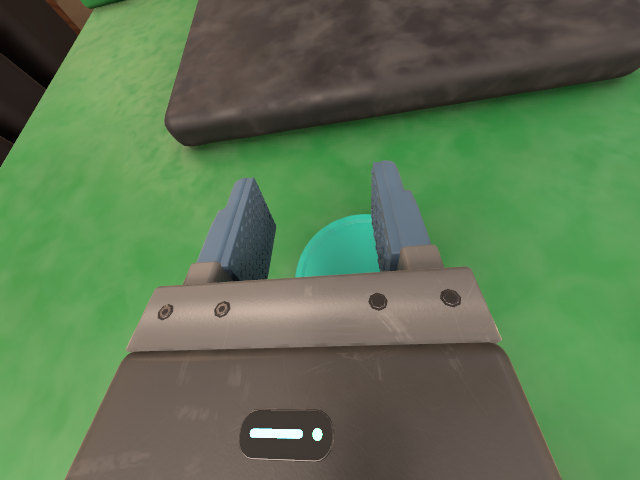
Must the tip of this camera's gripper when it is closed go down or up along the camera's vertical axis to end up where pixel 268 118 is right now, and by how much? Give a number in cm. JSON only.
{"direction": "up", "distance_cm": 12.4}

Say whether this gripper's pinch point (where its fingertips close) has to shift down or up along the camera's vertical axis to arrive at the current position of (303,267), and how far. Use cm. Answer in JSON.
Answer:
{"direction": "down", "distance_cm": 4.3}

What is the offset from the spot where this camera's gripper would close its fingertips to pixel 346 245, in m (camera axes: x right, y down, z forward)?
(0.022, 0.027, 0.056)

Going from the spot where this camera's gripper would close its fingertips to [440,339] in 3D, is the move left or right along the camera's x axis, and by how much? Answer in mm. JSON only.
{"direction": "right", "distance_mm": 29}

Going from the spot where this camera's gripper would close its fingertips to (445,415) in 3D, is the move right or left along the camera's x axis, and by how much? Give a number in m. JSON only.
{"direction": "right", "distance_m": 0.025}

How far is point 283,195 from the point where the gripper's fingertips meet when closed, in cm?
16.1

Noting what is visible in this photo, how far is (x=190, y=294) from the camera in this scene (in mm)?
73

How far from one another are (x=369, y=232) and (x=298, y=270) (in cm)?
6.2

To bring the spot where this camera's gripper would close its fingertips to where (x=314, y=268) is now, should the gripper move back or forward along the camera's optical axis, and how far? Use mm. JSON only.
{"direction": "forward", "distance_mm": 53}

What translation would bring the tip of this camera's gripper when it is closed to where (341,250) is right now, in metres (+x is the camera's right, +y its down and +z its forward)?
(0.018, 0.030, 0.055)

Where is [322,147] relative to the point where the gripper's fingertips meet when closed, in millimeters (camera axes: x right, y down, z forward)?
(4, -94, 171)

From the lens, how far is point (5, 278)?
0.299m

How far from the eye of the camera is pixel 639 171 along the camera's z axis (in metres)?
0.229

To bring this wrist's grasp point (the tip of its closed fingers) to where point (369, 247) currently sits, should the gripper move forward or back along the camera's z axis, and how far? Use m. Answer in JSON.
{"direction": "forward", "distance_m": 0.052}

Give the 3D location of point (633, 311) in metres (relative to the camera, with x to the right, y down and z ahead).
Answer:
(0.246, 0.056, 0.188)

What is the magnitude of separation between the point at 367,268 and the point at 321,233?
4.5 cm

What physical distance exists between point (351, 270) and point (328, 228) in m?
0.038

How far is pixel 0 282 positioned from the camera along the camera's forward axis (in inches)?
11.72

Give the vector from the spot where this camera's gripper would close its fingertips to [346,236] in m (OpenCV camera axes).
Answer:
(0.022, 0.020, 0.059)

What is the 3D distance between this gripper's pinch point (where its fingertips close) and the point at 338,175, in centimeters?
16.2
